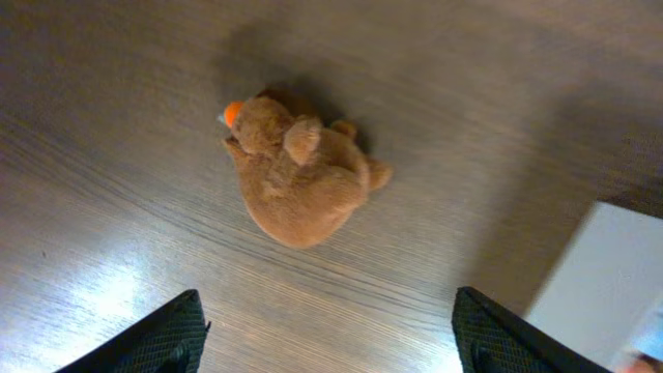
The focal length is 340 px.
The side offset from the fingertips to the brown plush at column 309, row 176 works out to 14 millimeters to the left.
The approach-axis offset between the TCP and the brown plush at column 309, row 176 is 124 millimeters.
